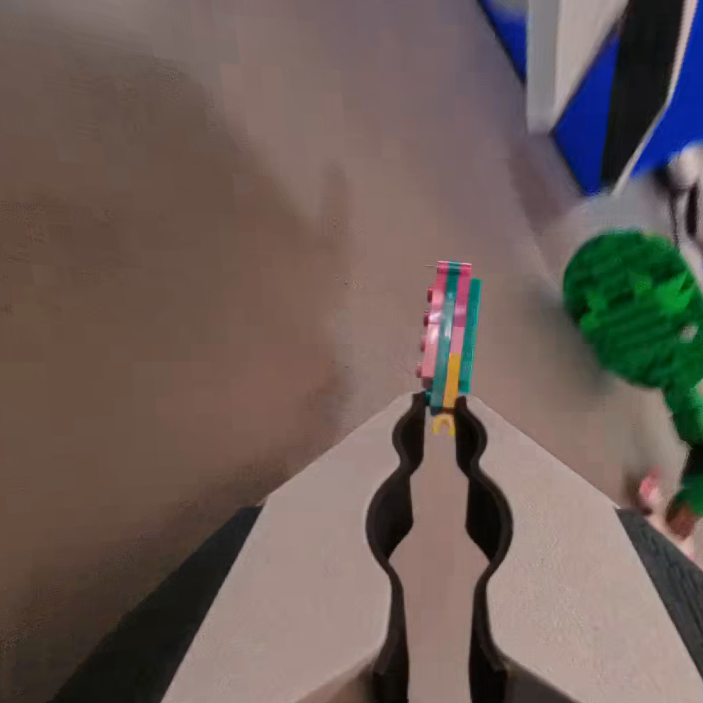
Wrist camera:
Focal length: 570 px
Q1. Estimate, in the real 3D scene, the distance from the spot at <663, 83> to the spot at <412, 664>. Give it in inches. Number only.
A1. 6.7

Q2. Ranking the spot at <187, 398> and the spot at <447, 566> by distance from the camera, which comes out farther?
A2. spot at <447, 566>

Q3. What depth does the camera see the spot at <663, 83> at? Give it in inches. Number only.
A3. 5.8

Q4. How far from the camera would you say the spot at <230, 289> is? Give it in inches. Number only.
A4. 6.6

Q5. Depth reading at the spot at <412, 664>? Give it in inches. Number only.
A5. 6.1

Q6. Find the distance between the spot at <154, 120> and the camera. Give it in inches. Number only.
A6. 7.0

